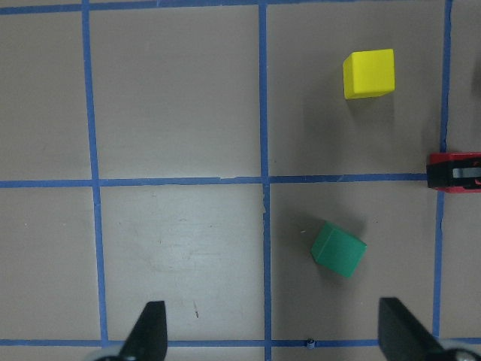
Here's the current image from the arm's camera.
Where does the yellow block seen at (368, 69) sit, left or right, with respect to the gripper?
Right.
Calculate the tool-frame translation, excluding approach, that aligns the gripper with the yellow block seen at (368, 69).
13.5 centimetres right, 16.1 centimetres up.
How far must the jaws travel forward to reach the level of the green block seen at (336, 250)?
27.0 centimetres.
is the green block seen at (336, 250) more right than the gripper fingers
Yep.
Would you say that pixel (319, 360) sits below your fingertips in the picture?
Yep.
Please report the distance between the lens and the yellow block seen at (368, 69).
41.5 centimetres.
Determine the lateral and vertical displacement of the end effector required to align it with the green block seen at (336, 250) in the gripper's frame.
10.2 centimetres right, 5.8 centimetres down.
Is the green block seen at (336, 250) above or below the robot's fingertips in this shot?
Above.
